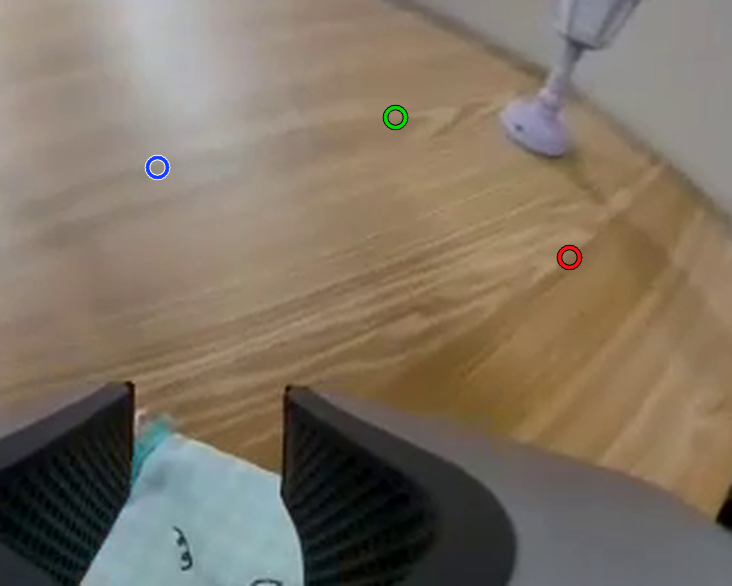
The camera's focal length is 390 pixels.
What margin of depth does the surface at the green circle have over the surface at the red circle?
0.058m
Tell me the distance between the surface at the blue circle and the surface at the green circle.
0.229m
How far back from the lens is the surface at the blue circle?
0.256m
